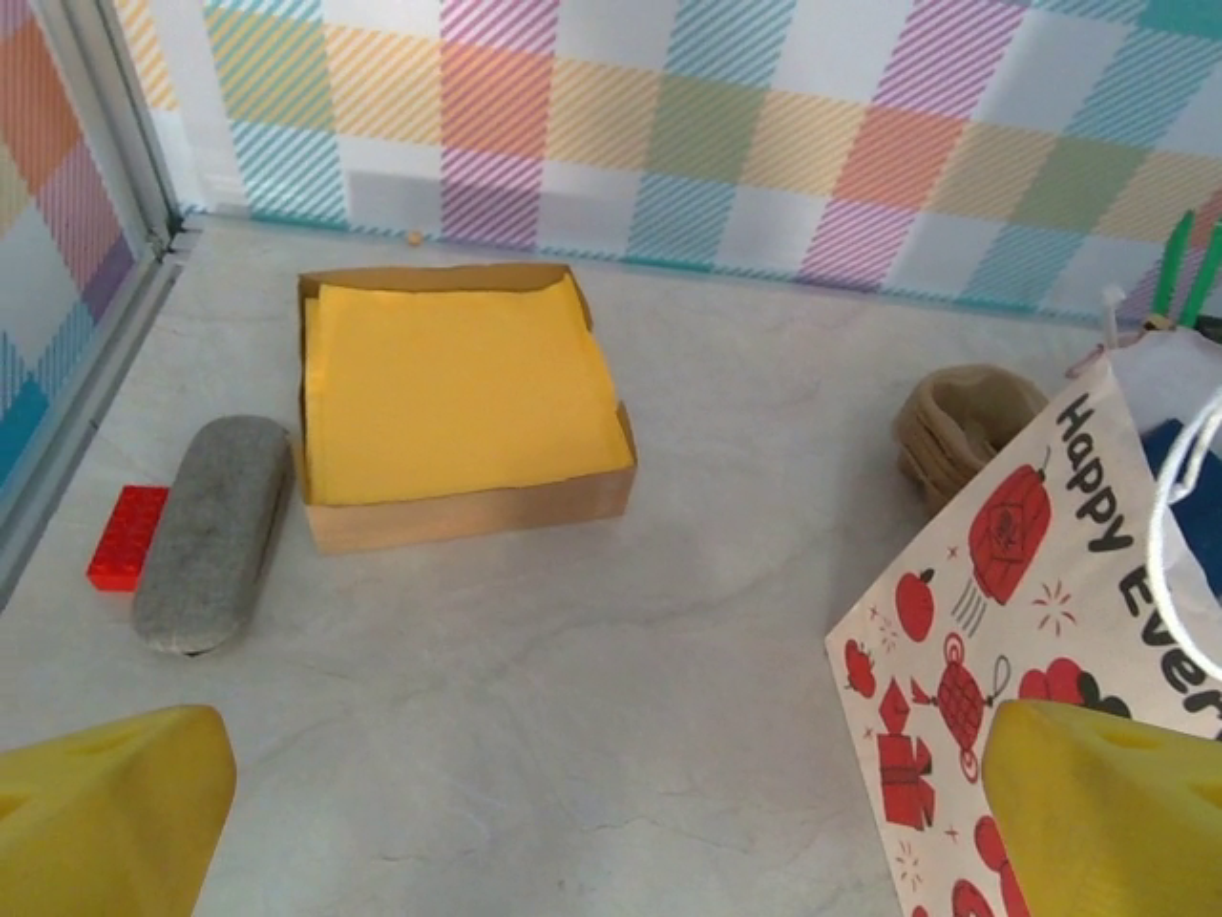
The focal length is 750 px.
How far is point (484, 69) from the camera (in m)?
0.590
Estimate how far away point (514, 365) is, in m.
0.558
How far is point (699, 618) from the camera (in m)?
0.489
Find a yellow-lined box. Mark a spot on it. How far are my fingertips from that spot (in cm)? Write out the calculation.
Where the fingertips would meet: at (606, 744), depth ≈ 9.3 cm
Yellow-lined box: at (459, 402), depth ≈ 53.0 cm
Forward = object depth - fingertip depth = 53.0 - 9.3 = 43.7 cm
Right of the fingertips ≈ -10.0 cm
Down from the fingertips ≈ -7.7 cm
Straight-line distance = √(forward² + right² + down²) = √(43.7² + (-10.0)² + (-7.7)²) = 45.5 cm
